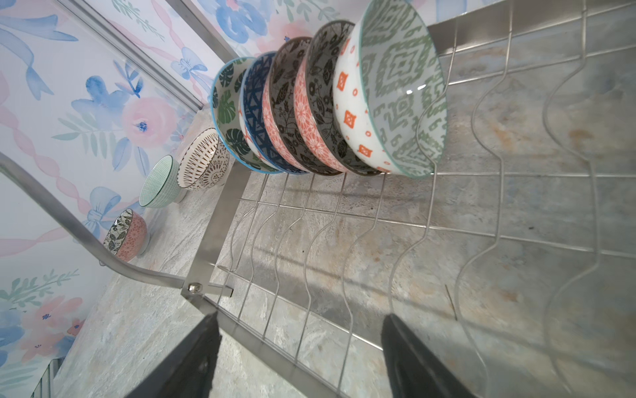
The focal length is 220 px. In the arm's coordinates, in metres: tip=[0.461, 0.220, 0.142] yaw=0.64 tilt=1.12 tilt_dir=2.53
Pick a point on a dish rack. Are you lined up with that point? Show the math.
Dish rack: pixel (498, 249)
Going straight down, the gripper lands at: (380, 335)
Error right in the image ≈ 0.097 m
Error up in the image ≈ 0.049 m
Image right, in the arm's axes = (cos(yaw), sin(yaw)) = (cos(0.64), sin(0.64)) = (0.802, 0.597)
Image up, in the arm's axes = (-sin(yaw), cos(yaw)) = (-0.597, 0.802)
Move = error right * image right + error up * image up = 0.097 * (0.802, 0.597) + 0.049 * (-0.597, 0.802) = (0.049, 0.097) m
Target = tip + move = (0.461, 0.220) + (0.049, 0.097) = (0.510, 0.317) m
Length of the move = sqrt(0.049^2 + 0.097^2) = 0.109 m
Lined up (within 0.02 m)? 0.109 >= 0.02, so no
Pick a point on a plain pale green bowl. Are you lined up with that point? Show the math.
Plain pale green bowl: pixel (162, 191)
Going straight down, the gripper lands at: (380, 335)
Error right in the image ≈ -0.359 m
Error up in the image ≈ 0.235 m
Image right, in the arm's axes = (cos(yaw), sin(yaw)) = (cos(0.64), sin(0.64)) = (0.802, 0.597)
Image up, in the arm's axes = (-sin(yaw), cos(yaw)) = (-0.597, 0.802)
Move = error right * image right + error up * image up = -0.359 * (0.802, 0.597) + 0.235 * (-0.597, 0.802) = (-0.428, -0.026) m
Target = tip + move = (0.461, 0.220) + (-0.428, -0.026) = (0.033, 0.194) m
Length of the move = sqrt((-0.428)^2 + (-0.026)^2) = 0.429 m
Lined up (within 0.02 m)? 0.429 >= 0.02, so no
